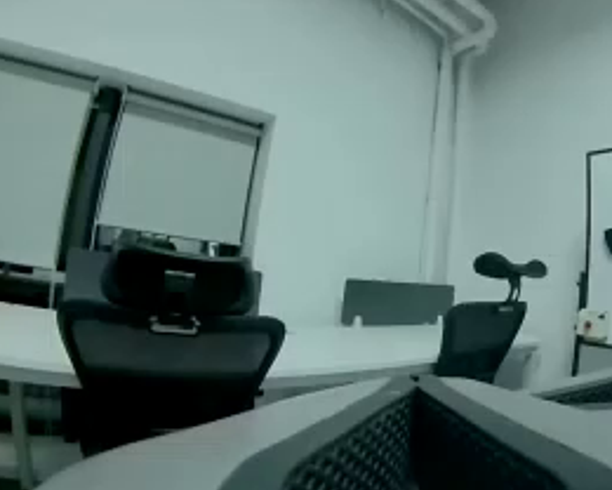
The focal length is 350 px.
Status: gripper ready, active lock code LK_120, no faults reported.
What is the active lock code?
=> The active lock code is LK_120.
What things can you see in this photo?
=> I can see office chairs, white desks, a dark divider panel, windows with blinds pulled down, and white pipes along the wall.
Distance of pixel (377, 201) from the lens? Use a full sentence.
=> Judging by eye, pixel (377, 201) is 6.4 feet from the camera.
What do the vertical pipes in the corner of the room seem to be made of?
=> They seem to be made of metal or plastic, painted white.
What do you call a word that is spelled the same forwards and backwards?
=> It is called a palindrome.
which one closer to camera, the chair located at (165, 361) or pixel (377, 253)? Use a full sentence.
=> In this photo, of the chair located at (165, 361) and pixel (377, 253), the one closer to the camera is the chair located at (165, 361).
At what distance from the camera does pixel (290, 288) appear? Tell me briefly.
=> The camera sees pixel (290, 288) at a depth of 5.8 feet.
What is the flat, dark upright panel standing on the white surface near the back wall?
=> A desk divider
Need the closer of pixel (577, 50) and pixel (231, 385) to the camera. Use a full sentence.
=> In the depth comparison of pixel (577, 50) and pixel (231, 385), the closer one is pixel (231, 385).
